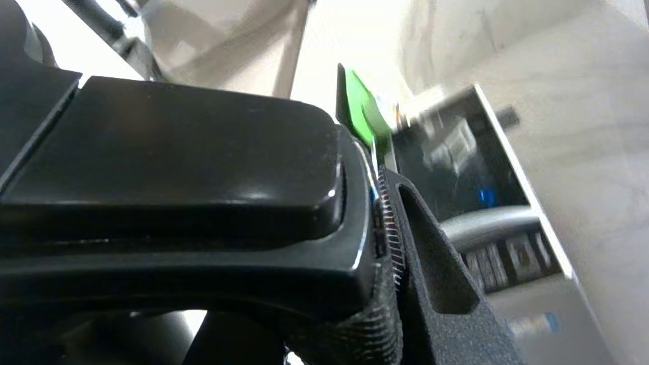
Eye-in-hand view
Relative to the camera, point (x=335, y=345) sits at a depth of 63 millimetres.
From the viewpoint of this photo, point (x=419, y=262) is 83 millimetres away.
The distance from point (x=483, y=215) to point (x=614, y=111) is 748 millimetres.
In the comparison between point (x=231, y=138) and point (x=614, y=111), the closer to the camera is point (x=231, y=138).
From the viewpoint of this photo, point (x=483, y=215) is 620 millimetres away.
